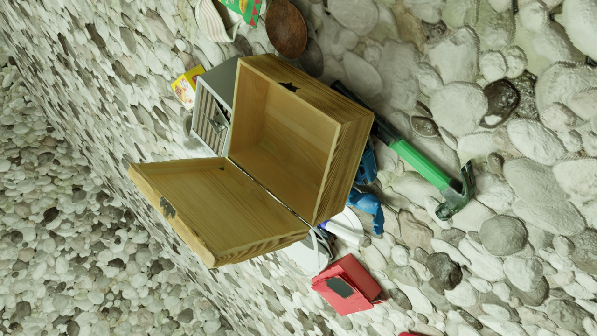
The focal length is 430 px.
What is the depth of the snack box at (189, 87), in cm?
114.5
